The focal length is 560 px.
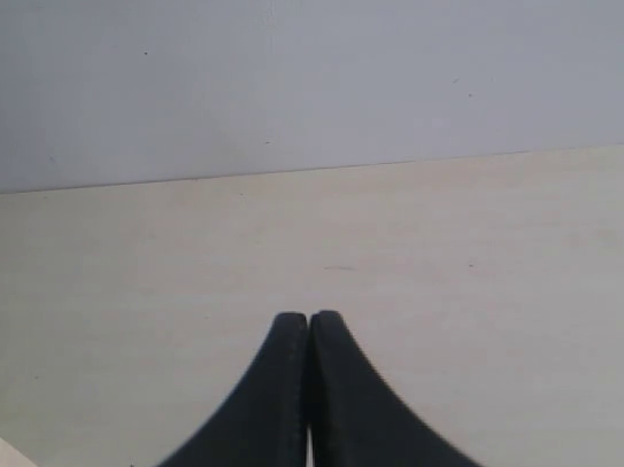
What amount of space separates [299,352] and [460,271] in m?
0.44

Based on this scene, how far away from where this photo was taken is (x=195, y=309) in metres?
0.53

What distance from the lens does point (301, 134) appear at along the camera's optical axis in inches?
23.72

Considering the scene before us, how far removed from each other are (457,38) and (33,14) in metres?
0.39

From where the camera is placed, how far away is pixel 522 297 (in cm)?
49.2

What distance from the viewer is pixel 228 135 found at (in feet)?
2.00

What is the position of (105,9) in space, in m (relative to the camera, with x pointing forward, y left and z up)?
(0.500, 0.187, 0.202)

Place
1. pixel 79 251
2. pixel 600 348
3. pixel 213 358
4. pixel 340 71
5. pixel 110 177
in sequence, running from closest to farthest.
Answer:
pixel 600 348 < pixel 213 358 < pixel 340 71 < pixel 79 251 < pixel 110 177

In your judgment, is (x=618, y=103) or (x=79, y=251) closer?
(x=618, y=103)

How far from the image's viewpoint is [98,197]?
66.2cm

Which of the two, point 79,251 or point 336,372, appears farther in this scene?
point 79,251

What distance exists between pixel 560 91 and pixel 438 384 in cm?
30.7

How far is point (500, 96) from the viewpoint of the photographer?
1.821ft

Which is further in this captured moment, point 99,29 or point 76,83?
point 76,83

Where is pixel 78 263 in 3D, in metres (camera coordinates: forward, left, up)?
(0.595, 0.244, -0.031)

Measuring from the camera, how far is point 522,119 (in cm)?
57.6

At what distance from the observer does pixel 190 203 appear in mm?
632

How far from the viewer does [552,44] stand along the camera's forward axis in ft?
1.67

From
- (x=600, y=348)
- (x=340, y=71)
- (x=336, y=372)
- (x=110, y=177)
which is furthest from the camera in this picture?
(x=110, y=177)

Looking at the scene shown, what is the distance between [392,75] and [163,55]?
0.724ft

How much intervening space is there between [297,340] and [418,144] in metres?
0.53

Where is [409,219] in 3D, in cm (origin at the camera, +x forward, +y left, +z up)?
(56.9, -9.8, 1.4)
